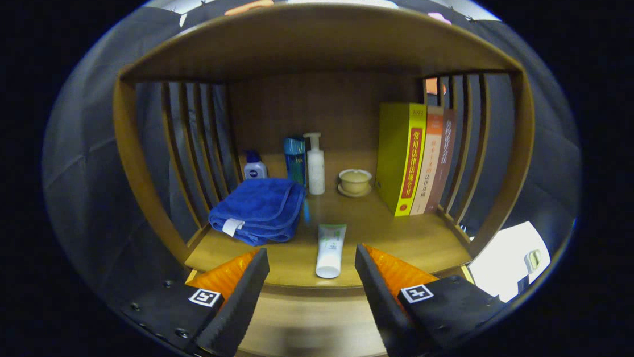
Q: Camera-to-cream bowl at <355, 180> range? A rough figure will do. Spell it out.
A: Forty-six centimetres.
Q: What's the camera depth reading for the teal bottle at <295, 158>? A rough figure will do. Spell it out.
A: Forty-six centimetres.
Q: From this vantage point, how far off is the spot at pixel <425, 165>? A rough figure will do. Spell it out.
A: Thirty-four centimetres.
